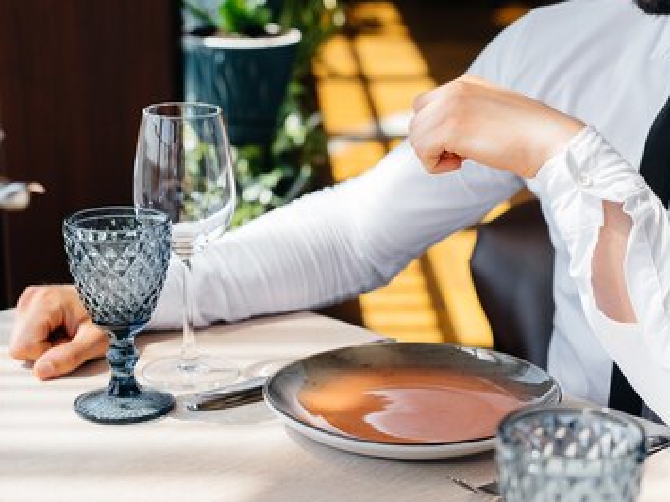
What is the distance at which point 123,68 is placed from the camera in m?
2.34

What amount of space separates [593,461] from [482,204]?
1.15m

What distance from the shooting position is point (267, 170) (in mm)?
4645

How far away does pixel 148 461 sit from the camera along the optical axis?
1347mm

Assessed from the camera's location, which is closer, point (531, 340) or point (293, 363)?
point (293, 363)

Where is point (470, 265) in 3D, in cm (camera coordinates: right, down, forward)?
(17, 2, 205)

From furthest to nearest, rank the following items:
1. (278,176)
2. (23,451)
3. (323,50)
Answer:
(323,50) > (278,176) > (23,451)

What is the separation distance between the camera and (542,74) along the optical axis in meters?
2.03

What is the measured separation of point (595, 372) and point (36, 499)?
877 millimetres

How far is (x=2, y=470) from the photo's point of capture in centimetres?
133

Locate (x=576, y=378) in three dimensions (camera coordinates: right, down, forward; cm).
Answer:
(30, 16, 198)

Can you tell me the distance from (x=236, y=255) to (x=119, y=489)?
0.52 m

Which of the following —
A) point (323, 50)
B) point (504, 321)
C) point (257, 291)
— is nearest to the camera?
point (257, 291)

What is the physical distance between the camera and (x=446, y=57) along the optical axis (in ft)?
24.1

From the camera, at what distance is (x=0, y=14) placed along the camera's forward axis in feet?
7.47

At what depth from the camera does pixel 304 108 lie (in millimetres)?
6324

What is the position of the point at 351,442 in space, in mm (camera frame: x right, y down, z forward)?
(14, 157, 1320)

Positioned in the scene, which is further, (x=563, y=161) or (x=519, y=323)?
(x=519, y=323)

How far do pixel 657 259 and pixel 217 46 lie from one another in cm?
309

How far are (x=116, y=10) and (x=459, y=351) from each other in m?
0.98

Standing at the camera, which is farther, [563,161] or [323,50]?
[323,50]

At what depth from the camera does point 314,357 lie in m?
1.51

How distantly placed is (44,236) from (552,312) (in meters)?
0.75
